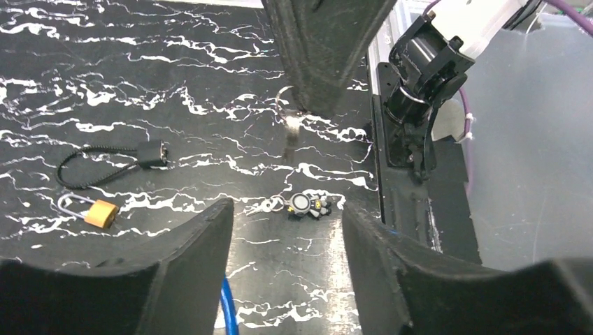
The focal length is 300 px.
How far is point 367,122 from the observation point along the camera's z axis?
0.461 metres

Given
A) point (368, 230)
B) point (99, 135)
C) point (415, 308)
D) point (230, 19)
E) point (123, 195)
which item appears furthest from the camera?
point (230, 19)

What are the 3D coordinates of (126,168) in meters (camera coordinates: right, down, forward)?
(-0.218, -0.002, 0.397)

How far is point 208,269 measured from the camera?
10.5 centimetres

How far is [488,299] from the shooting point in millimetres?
44

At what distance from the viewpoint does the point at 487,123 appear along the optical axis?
47.6 centimetres

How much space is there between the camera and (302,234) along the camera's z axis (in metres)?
0.376

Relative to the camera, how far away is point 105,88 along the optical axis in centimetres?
45.8

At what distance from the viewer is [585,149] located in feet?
1.526

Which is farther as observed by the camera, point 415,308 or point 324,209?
point 324,209

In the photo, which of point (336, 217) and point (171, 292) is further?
point (336, 217)

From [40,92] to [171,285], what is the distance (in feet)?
1.736

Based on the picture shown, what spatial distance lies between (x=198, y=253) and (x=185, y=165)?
0.336 m

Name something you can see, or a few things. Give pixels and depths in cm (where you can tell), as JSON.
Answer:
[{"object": "brass padlock", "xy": [98, 213], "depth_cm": 35.8}, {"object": "black cable lock", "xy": [150, 153]}, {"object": "small silver key", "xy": [290, 132]}]

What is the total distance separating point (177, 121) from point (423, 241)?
376 millimetres

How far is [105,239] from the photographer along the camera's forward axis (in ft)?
1.170

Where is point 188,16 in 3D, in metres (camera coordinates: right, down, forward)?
(-0.185, -0.279, 0.543)

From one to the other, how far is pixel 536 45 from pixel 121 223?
769 mm
